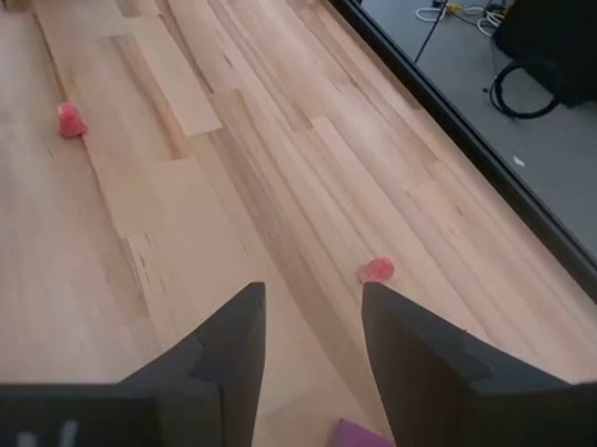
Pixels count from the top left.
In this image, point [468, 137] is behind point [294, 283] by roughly 12.8 cm.
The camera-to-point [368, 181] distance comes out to 42.8 cm.
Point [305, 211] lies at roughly 39.0 cm from the camera.
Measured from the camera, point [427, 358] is 7.1 cm away.
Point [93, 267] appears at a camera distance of 31.7 cm.
